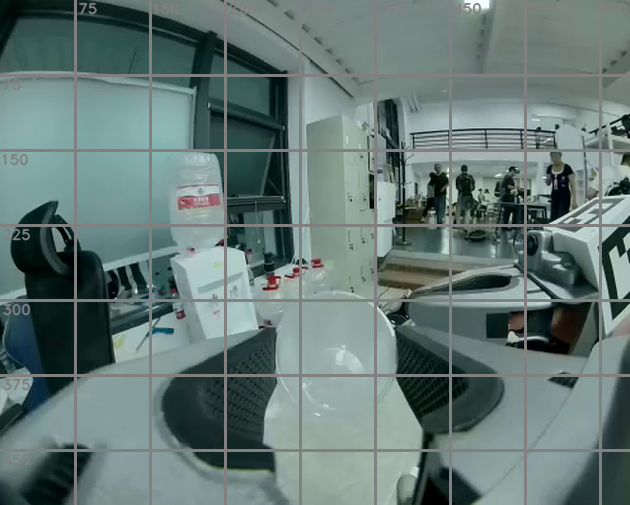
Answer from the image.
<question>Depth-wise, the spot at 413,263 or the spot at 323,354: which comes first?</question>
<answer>The spot at 323,354</answer>
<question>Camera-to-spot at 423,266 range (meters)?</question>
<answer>2.24 m</answer>
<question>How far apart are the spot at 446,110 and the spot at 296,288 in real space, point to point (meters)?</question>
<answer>8.43 m</answer>
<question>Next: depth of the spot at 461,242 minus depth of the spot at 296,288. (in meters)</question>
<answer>1.29 m</answer>
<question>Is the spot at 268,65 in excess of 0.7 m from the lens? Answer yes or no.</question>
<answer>Yes</answer>
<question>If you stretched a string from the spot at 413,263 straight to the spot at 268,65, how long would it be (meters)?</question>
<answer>2.93 m</answer>
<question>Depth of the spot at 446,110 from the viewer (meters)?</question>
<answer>5.12 m</answer>
